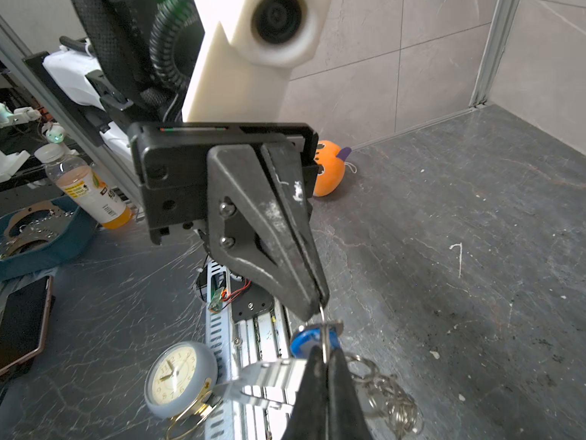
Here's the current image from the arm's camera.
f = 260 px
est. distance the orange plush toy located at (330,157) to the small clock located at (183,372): 41.8 cm
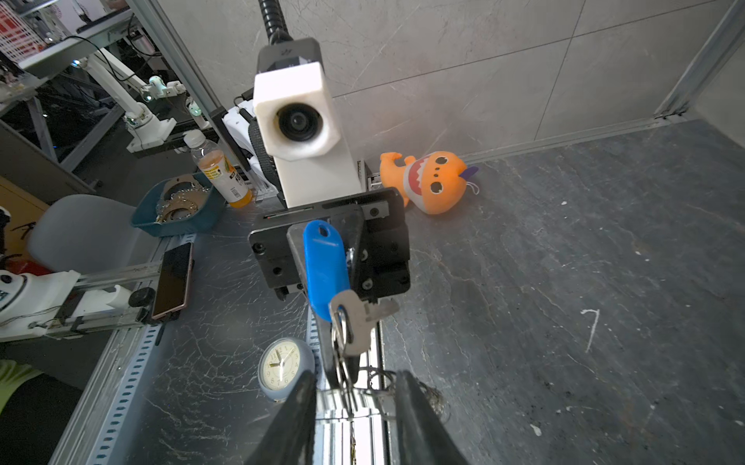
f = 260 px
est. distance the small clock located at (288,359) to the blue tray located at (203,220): 42.6 cm
